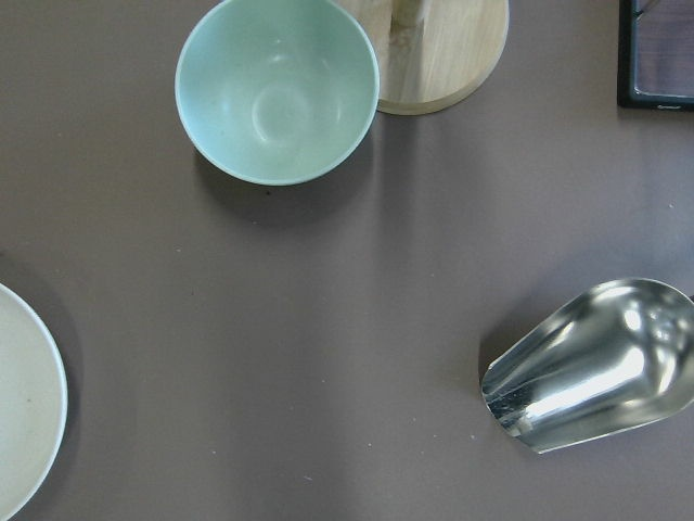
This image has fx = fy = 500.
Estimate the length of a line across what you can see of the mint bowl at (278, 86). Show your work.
Actual span ~ 13.4 cm
Edge pixels: (175, 92), (380, 92)
Span in pixels = 380 - 175 = 205 px
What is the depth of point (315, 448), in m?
0.368
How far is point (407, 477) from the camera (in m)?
0.365
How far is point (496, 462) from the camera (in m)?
0.363
